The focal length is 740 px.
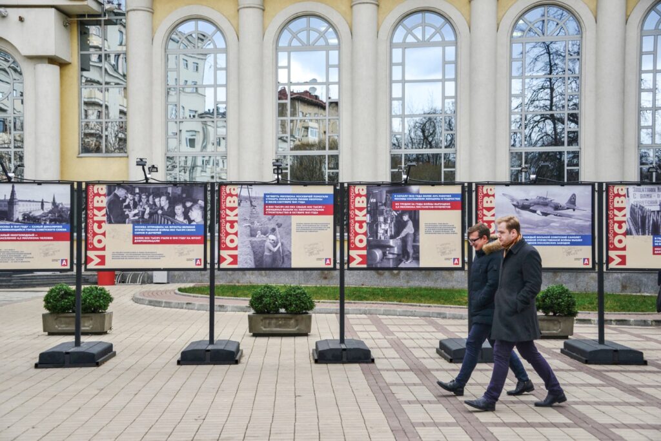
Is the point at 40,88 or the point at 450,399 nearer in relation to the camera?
the point at 450,399

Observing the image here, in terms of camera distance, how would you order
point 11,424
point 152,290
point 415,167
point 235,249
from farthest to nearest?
point 415,167, point 152,290, point 235,249, point 11,424

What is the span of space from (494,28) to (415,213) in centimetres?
1741

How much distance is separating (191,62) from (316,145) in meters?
5.81

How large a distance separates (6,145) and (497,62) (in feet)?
63.3

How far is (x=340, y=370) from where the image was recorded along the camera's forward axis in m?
10.4

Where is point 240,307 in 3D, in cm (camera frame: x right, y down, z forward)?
(-222, 216, 1833)

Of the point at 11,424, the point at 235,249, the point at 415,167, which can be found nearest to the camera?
the point at 11,424

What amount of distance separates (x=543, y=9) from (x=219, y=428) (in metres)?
23.9

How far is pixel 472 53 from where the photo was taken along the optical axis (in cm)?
2686

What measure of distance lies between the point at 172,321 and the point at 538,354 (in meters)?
10.3

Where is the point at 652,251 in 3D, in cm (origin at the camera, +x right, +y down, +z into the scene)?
(498, 47, 1150)

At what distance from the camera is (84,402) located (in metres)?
8.46

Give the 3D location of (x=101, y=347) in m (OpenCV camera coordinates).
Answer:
(-3.48, 1.93, 11.30)

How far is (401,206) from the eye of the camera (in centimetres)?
1148

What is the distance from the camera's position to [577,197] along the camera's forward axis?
11.4 metres

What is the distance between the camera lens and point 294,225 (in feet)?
37.4

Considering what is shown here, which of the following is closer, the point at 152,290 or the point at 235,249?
the point at 235,249

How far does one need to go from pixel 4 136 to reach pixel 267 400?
25.0 m

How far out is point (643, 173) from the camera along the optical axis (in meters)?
26.4

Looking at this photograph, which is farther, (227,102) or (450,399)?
(227,102)

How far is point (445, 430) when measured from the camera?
7.18 m

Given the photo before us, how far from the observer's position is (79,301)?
11250 mm
